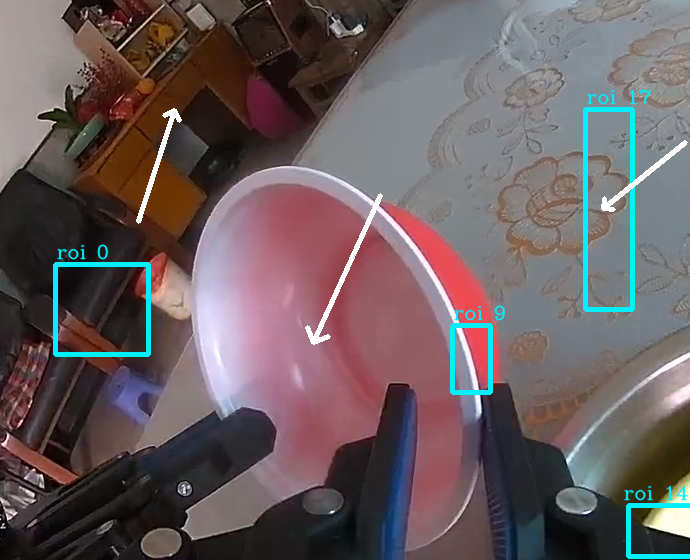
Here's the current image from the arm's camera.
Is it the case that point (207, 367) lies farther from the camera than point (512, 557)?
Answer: yes
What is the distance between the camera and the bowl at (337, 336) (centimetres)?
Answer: roughly 18.5 centimetres
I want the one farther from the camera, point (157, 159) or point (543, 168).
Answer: point (157, 159)
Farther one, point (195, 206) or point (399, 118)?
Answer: point (195, 206)
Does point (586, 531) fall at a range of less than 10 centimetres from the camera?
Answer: yes
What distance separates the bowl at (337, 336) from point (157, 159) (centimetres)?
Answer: roughly 278.7 centimetres
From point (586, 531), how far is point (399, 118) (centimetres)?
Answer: roughly 45.9 centimetres
